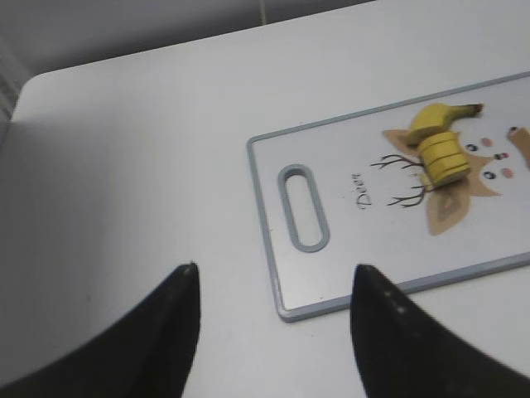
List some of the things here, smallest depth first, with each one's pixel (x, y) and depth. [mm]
- white cutting board: [432, 243]; 387 mm
- yellow cylindrical object: [444, 161]; 403 mm
- yellow banana: [434, 118]; 434 mm

